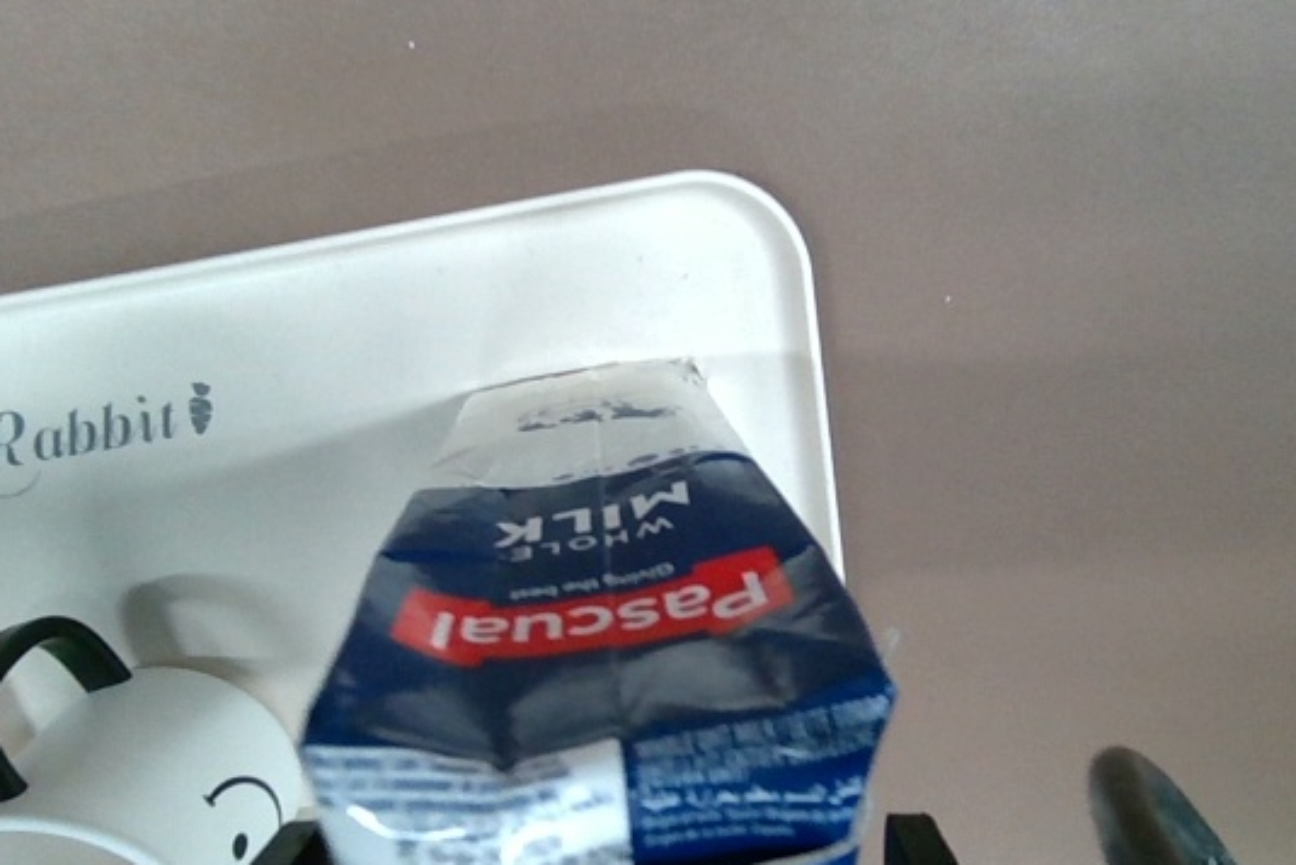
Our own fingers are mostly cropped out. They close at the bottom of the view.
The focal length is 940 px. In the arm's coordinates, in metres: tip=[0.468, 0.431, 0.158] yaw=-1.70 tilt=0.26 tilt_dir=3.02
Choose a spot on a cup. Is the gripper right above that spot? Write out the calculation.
Cup: at (112, 800)
Spot straight below the gripper: (632, 497)
Error right in the image: about -0.138 m
Error up in the image: about -0.050 m
Image right, in the arm's axes = (cos(yaw), sin(yaw)) = (cos(-1.70), sin(-1.70)) = (-0.129, -0.992)
Image up, in the arm's axes = (-sin(yaw), cos(yaw)) = (0.992, -0.129)
Move = error right * image right + error up * image up = -0.138 * (-0.129, -0.992) + (-0.050) * (0.992, -0.129) = (-0.032, 0.143) m
Target = tip + move = (0.468, 0.431) + (-0.032, 0.143) = (0.436, 0.574) m
Distance to move = sqrt((-0.032)^2 + 0.143^2) = 0.147 m
Lined up (within 0.02 m)? 0.147 >= 0.02, so no
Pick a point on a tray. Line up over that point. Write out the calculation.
Tray: at (376, 364)
Spot straight below the gripper: (632, 497)
Error right in the image: about -0.075 m
Error up in the image: about 0.049 m
Image right, in the arm's axes = (cos(yaw), sin(yaw)) = (cos(-1.70), sin(-1.70)) = (-0.129, -0.992)
Image up, in the arm's axes = (-sin(yaw), cos(yaw)) = (0.992, -0.129)
Move = error right * image right + error up * image up = -0.075 * (-0.129, -0.992) + 0.049 * (0.992, -0.129) = (0.058, 0.068) m
Target = tip + move = (0.468, 0.431) + (0.058, 0.068) = (0.526, 0.499) m
Distance to move = sqrt(0.058^2 + 0.068^2) = 0.089 m
Lined up to begin with (within 0.02 m)? 0.089 >= 0.02, so no
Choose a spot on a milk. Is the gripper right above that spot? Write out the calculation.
Milk: at (621, 682)
Spot straight below the gripper: (632, 497)
Error right in the image: about 0.004 m
Error up in the image: about 0.045 m (measured in the arm's xy plane; from this camera angle, the point appears below the landing spot)
Image right, in the arm's axes = (cos(yaw), sin(yaw)) = (cos(-1.70), sin(-1.70)) = (-0.129, -0.992)
Image up, in the arm's axes = (-sin(yaw), cos(yaw)) = (0.992, -0.129)
Move = error right * image right + error up * image up = 0.004 * (-0.129, -0.992) + 0.045 * (0.992, -0.129) = (0.044, -0.010) m
Target = tip + move = (0.468, 0.431) + (0.044, -0.010) = (0.512, 0.421) m
Distance to move = sqrt(0.044^2 + (-0.010)^2) = 0.045 m
Lined up (within 0.02 m)? 0.045 >= 0.02, so no
